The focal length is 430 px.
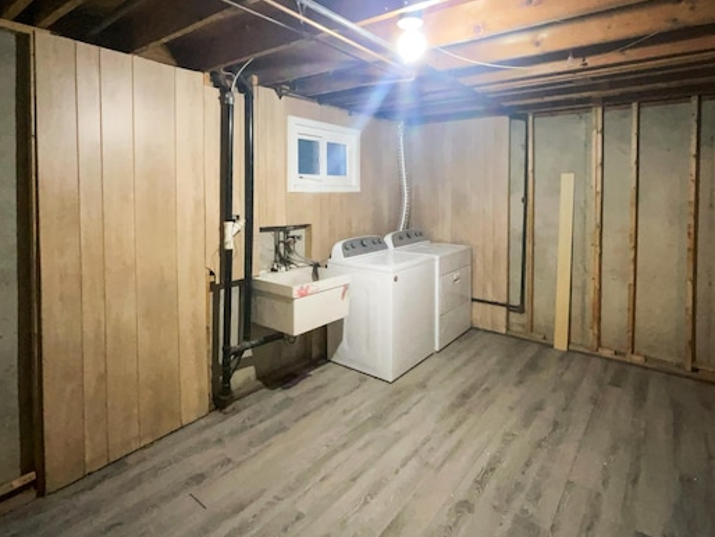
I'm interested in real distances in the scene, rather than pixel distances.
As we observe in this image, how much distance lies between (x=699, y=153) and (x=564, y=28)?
184 cm

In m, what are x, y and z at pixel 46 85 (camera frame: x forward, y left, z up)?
(2.01, 1.37, 0.82)

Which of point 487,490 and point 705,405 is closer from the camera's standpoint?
point 487,490

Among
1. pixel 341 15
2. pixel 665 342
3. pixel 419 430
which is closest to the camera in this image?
pixel 341 15

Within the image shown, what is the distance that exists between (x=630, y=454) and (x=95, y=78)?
337 centimetres

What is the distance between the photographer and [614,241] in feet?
11.3

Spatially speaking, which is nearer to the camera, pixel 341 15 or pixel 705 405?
pixel 341 15

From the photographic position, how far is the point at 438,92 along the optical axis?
10.3ft

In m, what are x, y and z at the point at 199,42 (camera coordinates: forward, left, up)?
(2.50, 0.89, 1.29)

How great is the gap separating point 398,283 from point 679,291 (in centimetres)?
224

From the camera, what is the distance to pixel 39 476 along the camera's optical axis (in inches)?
85.7

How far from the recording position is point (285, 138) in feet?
10.4

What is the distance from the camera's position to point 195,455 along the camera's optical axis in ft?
8.03

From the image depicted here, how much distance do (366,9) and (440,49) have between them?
2.53 ft

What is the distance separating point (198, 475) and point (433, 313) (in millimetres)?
2126

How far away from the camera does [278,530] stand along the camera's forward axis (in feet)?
6.18

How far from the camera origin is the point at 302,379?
335 cm

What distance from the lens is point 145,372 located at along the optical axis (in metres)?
2.51

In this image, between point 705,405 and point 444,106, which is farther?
point 444,106

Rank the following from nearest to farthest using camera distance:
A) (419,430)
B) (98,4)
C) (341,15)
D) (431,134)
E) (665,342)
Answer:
1. (341,15)
2. (98,4)
3. (419,430)
4. (665,342)
5. (431,134)

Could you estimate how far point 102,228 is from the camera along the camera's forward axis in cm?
225

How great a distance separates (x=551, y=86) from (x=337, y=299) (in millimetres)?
2124

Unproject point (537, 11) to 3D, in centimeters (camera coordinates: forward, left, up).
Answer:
(174, -77, 109)
